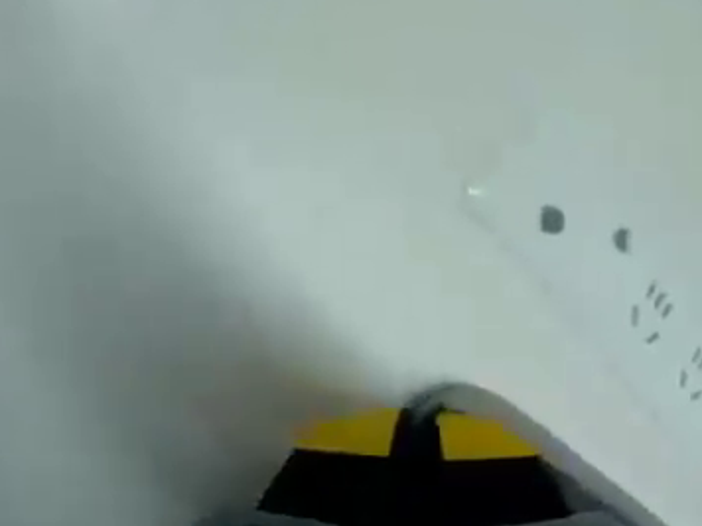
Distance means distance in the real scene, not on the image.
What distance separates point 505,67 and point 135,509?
0.223 metres

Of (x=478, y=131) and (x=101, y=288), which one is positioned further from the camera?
(x=478, y=131)

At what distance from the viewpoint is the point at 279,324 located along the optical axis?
0.129m

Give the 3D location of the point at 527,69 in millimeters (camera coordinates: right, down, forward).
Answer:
(75, -83, 154)

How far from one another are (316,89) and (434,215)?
0.063 metres

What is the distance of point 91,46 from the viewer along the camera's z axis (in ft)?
0.459

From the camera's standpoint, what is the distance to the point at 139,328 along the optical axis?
12.5 centimetres

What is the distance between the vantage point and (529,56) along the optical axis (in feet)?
0.511

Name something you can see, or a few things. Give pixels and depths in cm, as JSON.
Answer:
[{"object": "bare table", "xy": [239, 125], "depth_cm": 13.9}]

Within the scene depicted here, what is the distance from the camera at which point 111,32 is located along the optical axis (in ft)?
0.465

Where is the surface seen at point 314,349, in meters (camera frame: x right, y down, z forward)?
(-0.012, 0.027, 0.129)

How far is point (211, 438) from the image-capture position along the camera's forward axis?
12.1 centimetres

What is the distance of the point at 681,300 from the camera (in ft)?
0.464

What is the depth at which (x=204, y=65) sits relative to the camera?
5.60 inches

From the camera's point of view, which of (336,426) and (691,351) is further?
(691,351)

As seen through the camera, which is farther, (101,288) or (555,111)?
(555,111)

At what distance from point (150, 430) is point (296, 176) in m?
0.099
